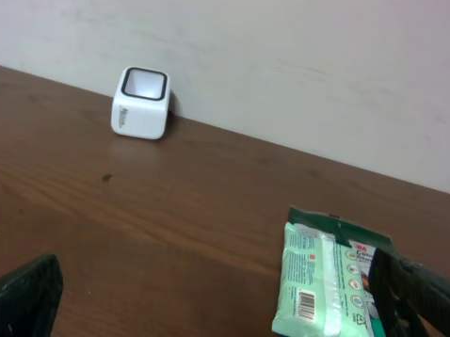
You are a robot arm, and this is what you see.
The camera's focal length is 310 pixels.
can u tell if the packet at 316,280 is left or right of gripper Right for the packet at 316,280.
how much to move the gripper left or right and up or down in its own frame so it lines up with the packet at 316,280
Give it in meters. Move 0.100 meters to the right and 0.147 meters down.
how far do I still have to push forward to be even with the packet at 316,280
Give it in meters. Around 0.147 meters to go.
